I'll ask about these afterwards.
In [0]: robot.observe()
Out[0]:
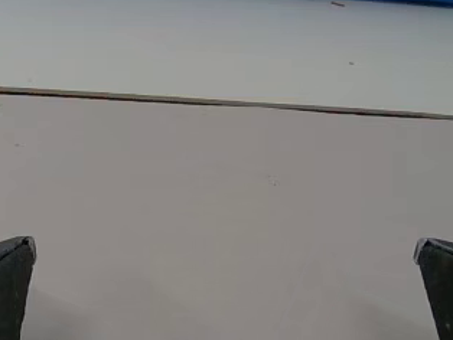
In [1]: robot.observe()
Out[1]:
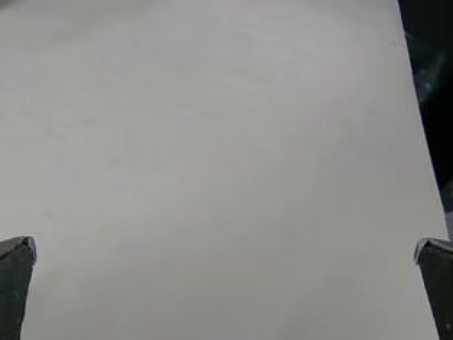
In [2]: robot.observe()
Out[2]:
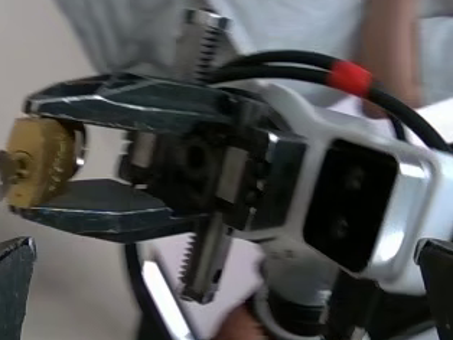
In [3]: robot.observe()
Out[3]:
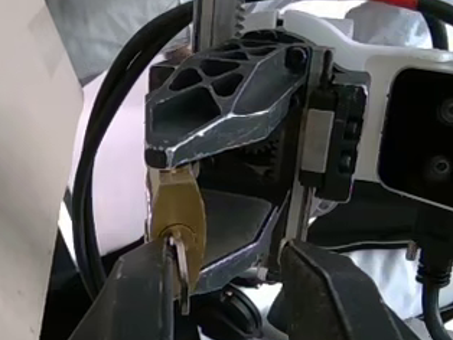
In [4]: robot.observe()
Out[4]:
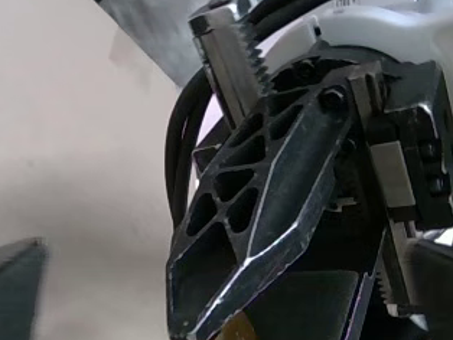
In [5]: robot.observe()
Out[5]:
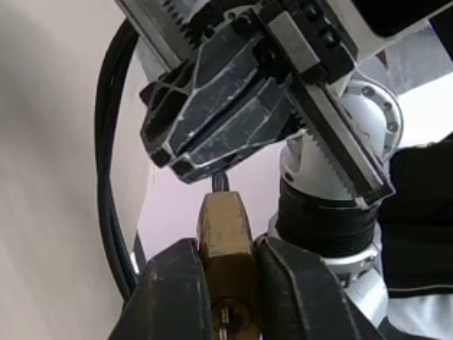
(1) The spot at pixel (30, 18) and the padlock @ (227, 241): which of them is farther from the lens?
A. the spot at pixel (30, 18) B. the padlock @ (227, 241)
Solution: A.
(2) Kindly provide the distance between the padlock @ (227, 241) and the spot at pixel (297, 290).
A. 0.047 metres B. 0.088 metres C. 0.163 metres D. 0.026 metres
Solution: D.
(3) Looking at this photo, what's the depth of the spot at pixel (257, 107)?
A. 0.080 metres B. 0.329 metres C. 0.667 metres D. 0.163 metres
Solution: D.
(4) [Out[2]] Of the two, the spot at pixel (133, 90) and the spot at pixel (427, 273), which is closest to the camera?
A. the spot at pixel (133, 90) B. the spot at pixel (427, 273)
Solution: B.
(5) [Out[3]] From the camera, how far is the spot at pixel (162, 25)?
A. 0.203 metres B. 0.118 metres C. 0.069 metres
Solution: A.
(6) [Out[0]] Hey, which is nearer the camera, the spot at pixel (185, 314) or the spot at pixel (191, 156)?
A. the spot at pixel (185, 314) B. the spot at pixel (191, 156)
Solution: A.
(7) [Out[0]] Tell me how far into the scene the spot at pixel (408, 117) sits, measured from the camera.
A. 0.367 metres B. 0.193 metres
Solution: B.
